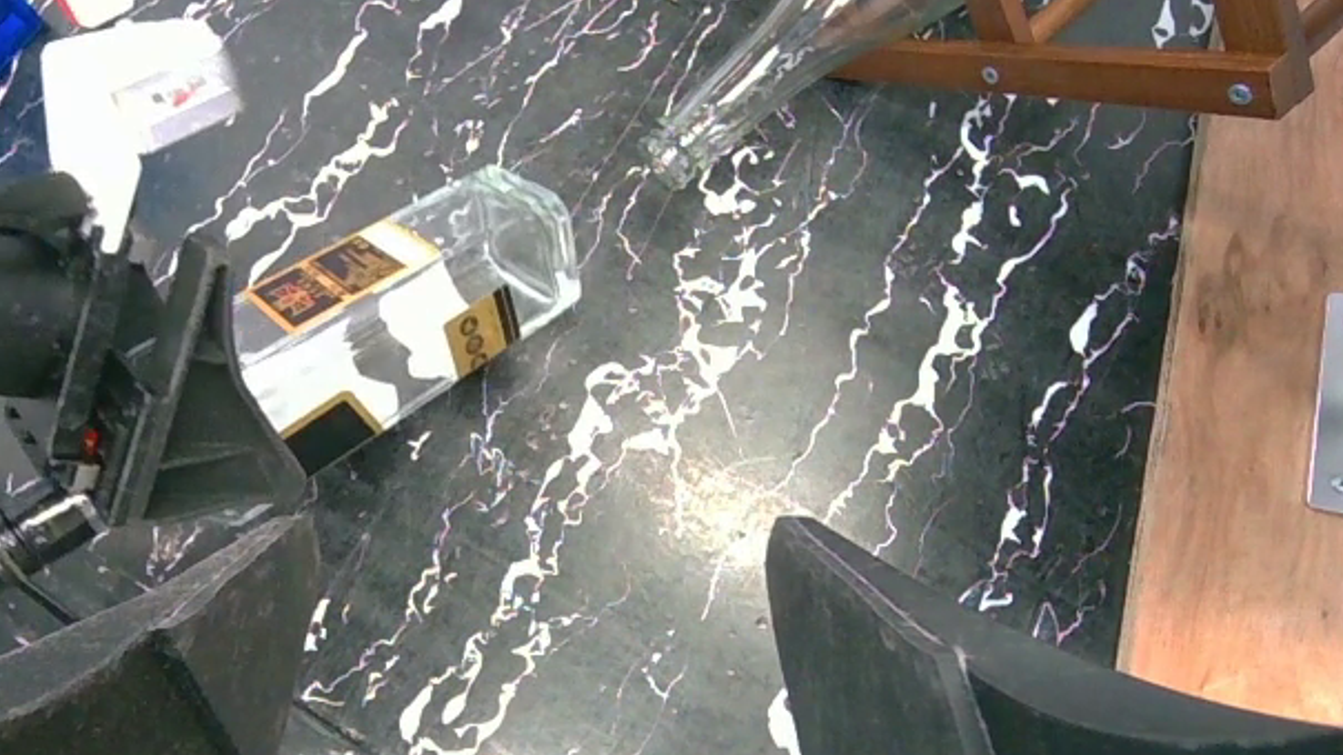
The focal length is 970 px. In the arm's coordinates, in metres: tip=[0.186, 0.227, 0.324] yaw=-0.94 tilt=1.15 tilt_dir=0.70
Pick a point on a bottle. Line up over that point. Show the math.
Bottle: pixel (382, 278)
Where the gripper would land: (637, 634)
Gap right in the image ≈ -0.096 m
Gap up in the image ≈ 0.138 m
Image right, in the arm's axes = (cos(yaw), sin(yaw)) = (cos(-0.94), sin(-0.94)) = (0.590, -0.808)
Image up, in the arm's axes = (-sin(yaw), cos(yaw)) = (0.808, 0.590)
Move = gap right × image right + gap up × image up = -0.096 × (0.590, -0.808) + 0.138 × (0.808, 0.590) = (0.055, 0.159) m
Target = tip + move = (0.186, 0.227) + (0.055, 0.159) = (0.241, 0.386) m
Length of the move = √(0.055² + 0.159²) = 0.168 m
Lined up before the move (within 0.02 m)? 0.168 ≥ 0.02, so no
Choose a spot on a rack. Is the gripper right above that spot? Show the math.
Rack: pixel (1239, 78)
Where the gripper would land: (637, 634)
Gap right in the image ≈ 0.207 m
Gap up in the image ≈ 0.163 m
Image right, in the arm's axes = (cos(yaw), sin(yaw)) = (cos(-0.94), sin(-0.94)) = (0.590, -0.808)
Image up, in the arm's axes = (-sin(yaw), cos(yaw)) = (0.808, 0.590)
Move = gap right × image right + gap up × image up = 0.207 × (0.590, -0.808) + 0.163 × (0.808, 0.590) = (0.254, -0.071) m
Target = tip + move = (0.186, 0.227) + (0.254, -0.071) = (0.440, 0.156) m
Length of the move = √(0.254² + (-0.071)²) = 0.264 m
Lined up (within 0.02 m)? 0.264 ≥ 0.02, so no
